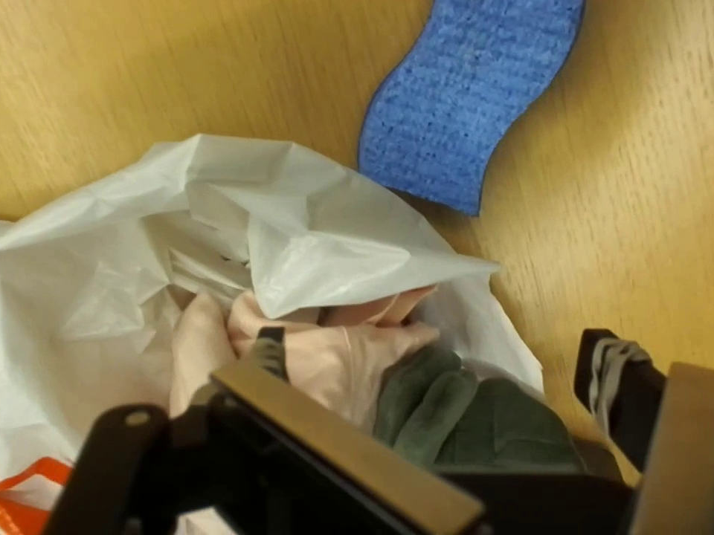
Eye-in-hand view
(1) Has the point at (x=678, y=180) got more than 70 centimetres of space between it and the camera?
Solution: No
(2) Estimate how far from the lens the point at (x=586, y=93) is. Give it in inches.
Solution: About 10.3 inches
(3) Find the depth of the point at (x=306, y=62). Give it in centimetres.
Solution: About 27.4 centimetres
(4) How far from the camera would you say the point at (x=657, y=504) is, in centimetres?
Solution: About 7.5 centimetres
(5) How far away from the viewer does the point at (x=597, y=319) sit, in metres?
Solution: About 0.296 metres
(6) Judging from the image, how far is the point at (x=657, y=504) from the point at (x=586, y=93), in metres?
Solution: About 0.230 metres
